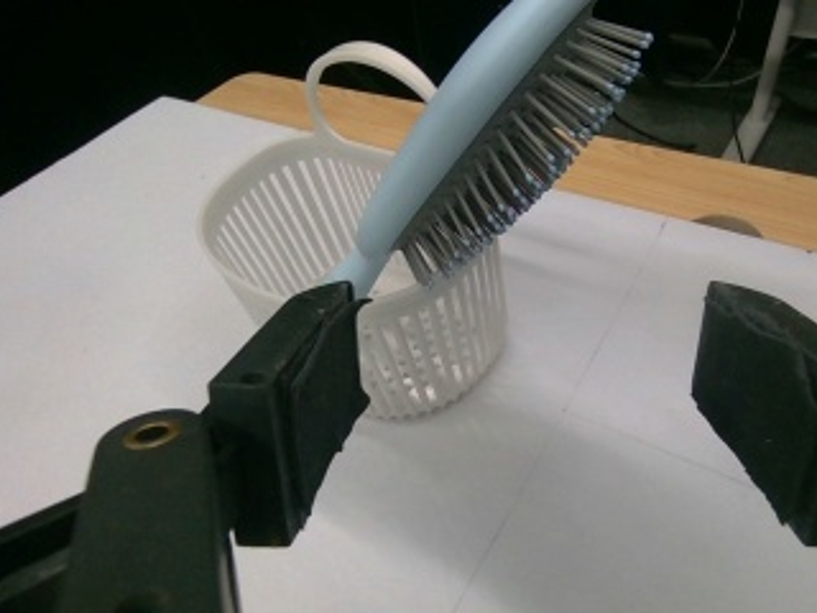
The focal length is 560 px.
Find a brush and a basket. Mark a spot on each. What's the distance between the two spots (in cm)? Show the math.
Brush: at (524, 100), depth ~ 14.3 cm
Basket: at (279, 215), depth ~ 29.1 cm
Difference in the image plane ~ 11.8 cm
Depth difference = 29.1 - 14.3 = 14.8 cm
Straight-line distance = sqrt(difference in the image plane**2 + depth difference**2) = sqrt(11.8**2 + 14.8**2) = 18.9 cm
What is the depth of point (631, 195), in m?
0.389
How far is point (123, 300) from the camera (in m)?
0.358
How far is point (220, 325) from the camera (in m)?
0.329
